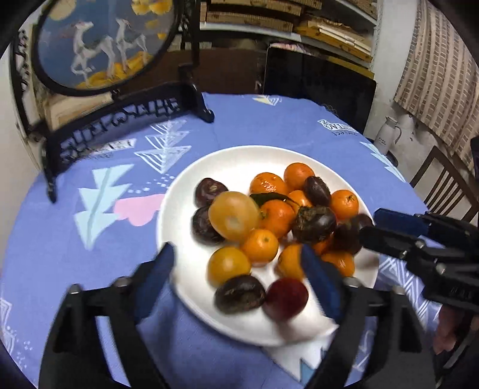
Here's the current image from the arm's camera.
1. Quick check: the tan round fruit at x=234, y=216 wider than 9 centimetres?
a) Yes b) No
b
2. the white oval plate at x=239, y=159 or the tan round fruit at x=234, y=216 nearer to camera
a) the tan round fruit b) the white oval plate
a
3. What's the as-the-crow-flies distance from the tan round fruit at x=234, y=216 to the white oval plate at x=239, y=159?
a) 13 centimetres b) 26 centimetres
a
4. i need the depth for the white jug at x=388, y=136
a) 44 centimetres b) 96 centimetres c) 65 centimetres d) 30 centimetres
b
